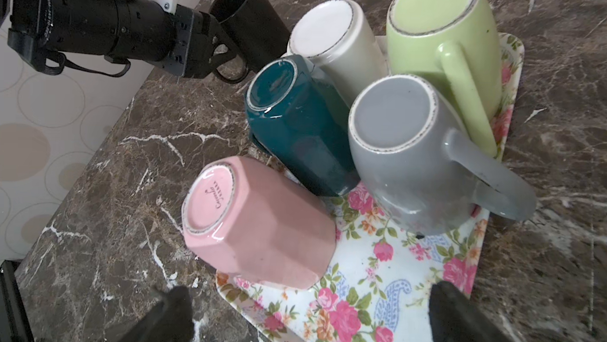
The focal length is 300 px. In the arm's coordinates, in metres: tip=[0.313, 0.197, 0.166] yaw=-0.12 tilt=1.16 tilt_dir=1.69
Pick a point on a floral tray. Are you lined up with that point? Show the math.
Floral tray: pixel (352, 328)
Going straight down, the gripper lands at: (415, 331)
Error right in the picture ≈ -0.046 m
Error up in the picture ≈ 0.005 m
Picture right, in the arm's axes = (cos(yaw), sin(yaw)) = (cos(-0.12), sin(-0.12)) = (0.993, -0.120)
Picture up, in the arm's axes = (-sin(yaw), cos(yaw)) = (0.120, 0.993)
Move = error right × picture right + error up × picture up = -0.046 × (0.993, -0.120) + 0.005 × (0.120, 0.993) = (-0.045, 0.010) m
New position = tip + move = (0.313, 0.197) + (-0.045, 0.010) = (0.268, 0.207) m
Distance to move = √((-0.045)² + 0.010²) = 0.046 m
Lined up (within 0.02 m)? 0.046 ≥ 0.02, so no
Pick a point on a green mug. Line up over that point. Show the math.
Green mug: pixel (443, 42)
Going straight down, the gripper lands at: (415, 331)
Error right in the picture ≈ 0.067 m
Error up in the picture ≈ 0.134 m
Picture right, in the arm's axes = (cos(yaw), sin(yaw)) = (cos(-0.12), sin(-0.12)) = (0.993, -0.120)
Picture up, in the arm's axes = (-sin(yaw), cos(yaw)) = (0.120, 0.993)
Move = error right × picture right + error up × picture up = 0.067 × (0.993, -0.120) + 0.134 × (0.120, 0.993) = (0.083, 0.125) m
New position = tip + move = (0.313, 0.197) + (0.083, 0.125) = (0.396, 0.322) m
Distance to move = √(0.083² + 0.125²) = 0.150 m
Lined up already (within 0.02 m)? 0.150 ≥ 0.02, so no
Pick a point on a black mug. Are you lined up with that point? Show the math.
Black mug: pixel (241, 9)
Going straight down, the gripper lands at: (415, 331)
Error right in the picture ≈ -0.123 m
Error up in the picture ≈ 0.312 m
Picture right, in the arm's axes = (cos(yaw), sin(yaw)) = (cos(-0.12), sin(-0.12)) = (0.993, -0.120)
Picture up, in the arm's axes = (-sin(yaw), cos(yaw)) = (0.120, 0.993)
Move = error right × picture right + error up × picture up = -0.123 × (0.993, -0.120) + 0.312 × (0.120, 0.993) = (-0.085, 0.325) m
New position = tip + move = (0.313, 0.197) + (-0.085, 0.325) = (0.228, 0.522) m
Distance to move = √((-0.085)² + 0.325²) = 0.336 m
Lined up (within 0.02 m)? 0.336 ≥ 0.02, so no
